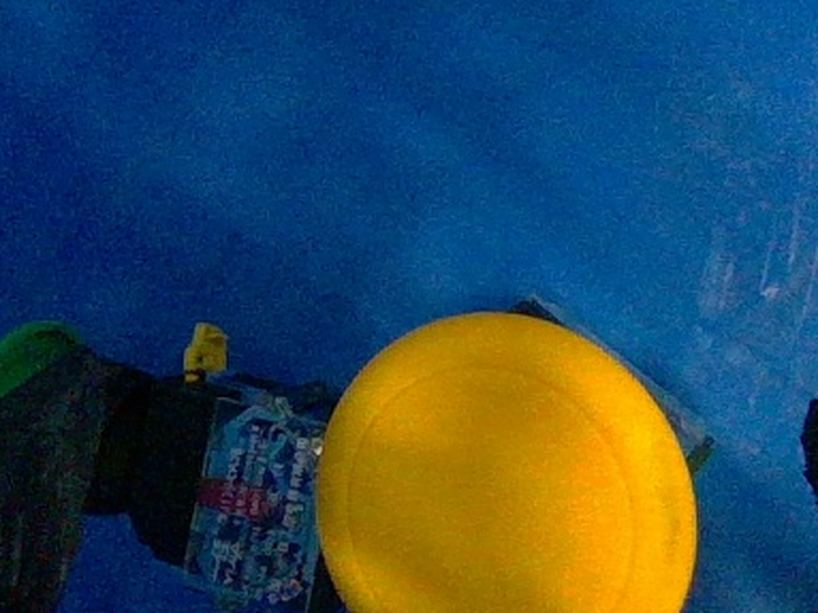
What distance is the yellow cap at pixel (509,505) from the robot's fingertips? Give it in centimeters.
2 cm
